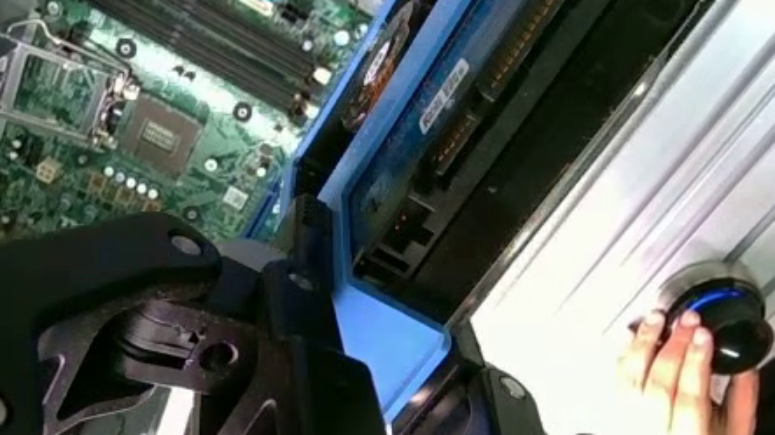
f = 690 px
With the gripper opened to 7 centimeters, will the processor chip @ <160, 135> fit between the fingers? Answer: Yes.
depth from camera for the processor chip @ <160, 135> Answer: That's 42.2 centimeters.
